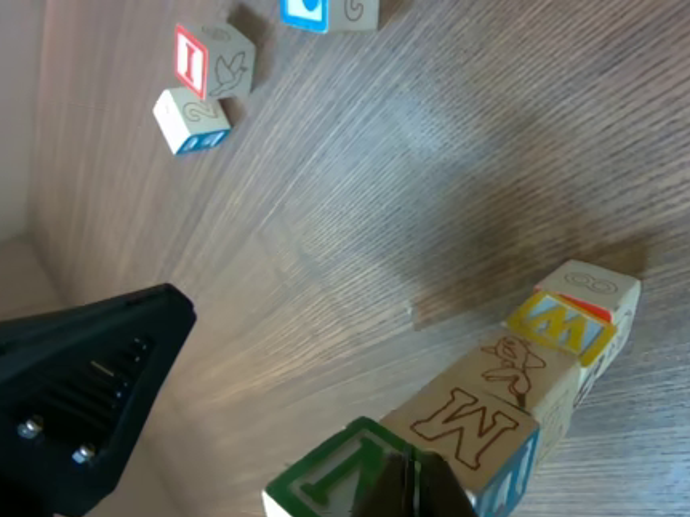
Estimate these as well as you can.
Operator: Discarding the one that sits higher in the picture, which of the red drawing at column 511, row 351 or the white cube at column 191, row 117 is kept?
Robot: The red drawing
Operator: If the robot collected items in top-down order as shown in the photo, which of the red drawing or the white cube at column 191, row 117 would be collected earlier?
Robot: The white cube
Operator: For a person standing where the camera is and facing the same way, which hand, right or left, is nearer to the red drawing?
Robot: Right
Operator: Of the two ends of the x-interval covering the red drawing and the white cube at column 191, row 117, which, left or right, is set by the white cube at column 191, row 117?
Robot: Left
